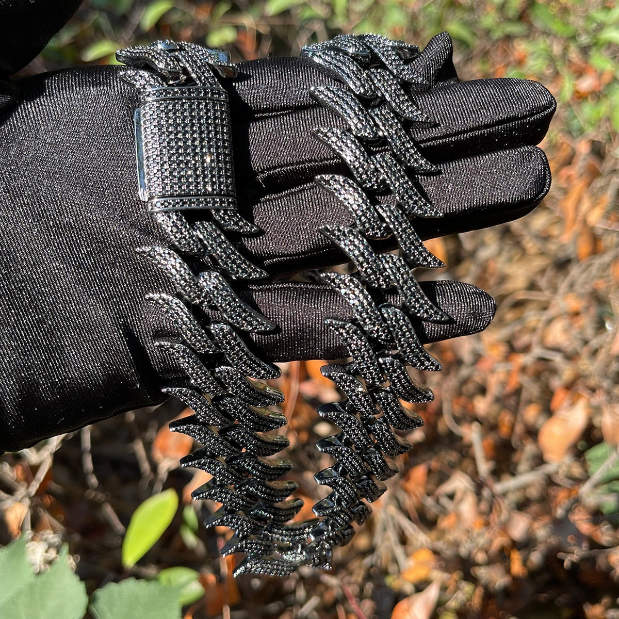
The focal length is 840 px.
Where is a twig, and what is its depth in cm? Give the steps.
Location: (95, 483)
Opposite edges: (80, 432), (115, 533)
Apparent size = √((115 − 80)² + (533 − 432)²) = 107 px
True size ≈ 4.9 cm
Depth = focal length × true size ÷ apparent size = 840 × 4.9 ÷ 107 = 38.5 cm
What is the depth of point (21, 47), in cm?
24.1
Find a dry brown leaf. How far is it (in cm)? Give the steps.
Location: (563, 430)
Opposite edges: (543, 458), (585, 400)
Apparent size = √((585 − 543)² + (458 − 400)²) = 72 px
True size ≈ 3.1 cm
Depth = focal length × true size ÷ apparent size = 840 × 3.1 ÷ 72 = 36.2 cm
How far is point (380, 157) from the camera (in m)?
0.241
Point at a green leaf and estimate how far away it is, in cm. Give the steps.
Location: (148, 525)
Opposite edges: (123, 564), (173, 488)
Apparent size = √((173 − 123)² + (564 − 488)²) = 91 px
True size ≈ 3.5 cm
Depth = focal length × true size ÷ apparent size = 840 × 3.5 ÷ 91 = 32.3 cm
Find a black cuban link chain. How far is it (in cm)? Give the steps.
Location: (222, 346)
Opposite edges: (303, 49), (303, 562)
Apparent size = 562 − 49 = 513 px
True size ≈ 14.8 cm
Depth = focal length × true size ÷ apparent size = 840 × 14.8 ÷ 513 = 24.2 cm
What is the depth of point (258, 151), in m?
0.250
